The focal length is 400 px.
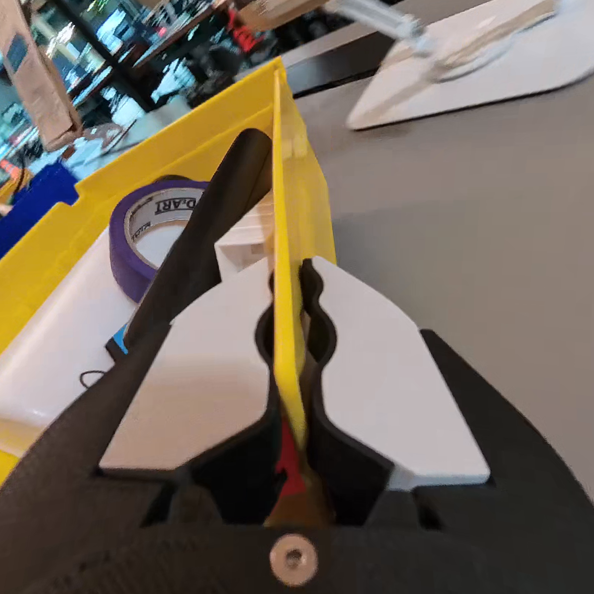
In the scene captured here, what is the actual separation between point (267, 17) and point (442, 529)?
1.297 feet

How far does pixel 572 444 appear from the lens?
0.16 meters

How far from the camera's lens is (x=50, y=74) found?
1.05m

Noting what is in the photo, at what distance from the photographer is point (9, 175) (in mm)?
4232

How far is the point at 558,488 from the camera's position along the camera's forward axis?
65mm

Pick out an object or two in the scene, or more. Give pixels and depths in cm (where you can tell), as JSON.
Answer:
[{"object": "blue bin", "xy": [26, 219]}, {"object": "grey table", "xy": [543, 322], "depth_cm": 19.5}, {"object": "purple tape roll", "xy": [129, 245], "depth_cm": 21.3}, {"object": "white box", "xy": [52, 348], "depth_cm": 18.7}]

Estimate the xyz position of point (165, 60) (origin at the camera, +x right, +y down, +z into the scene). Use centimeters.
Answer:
(-95.2, -171.4, 283.1)

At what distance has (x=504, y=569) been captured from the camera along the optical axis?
0.05 m

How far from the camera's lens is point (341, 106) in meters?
0.46

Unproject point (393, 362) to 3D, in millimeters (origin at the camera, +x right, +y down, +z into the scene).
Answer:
(21, 14, 87)

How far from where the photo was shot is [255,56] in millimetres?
3141

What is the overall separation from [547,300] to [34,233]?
334mm

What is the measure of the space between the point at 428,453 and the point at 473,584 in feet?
0.07

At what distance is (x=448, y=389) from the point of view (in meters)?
0.08
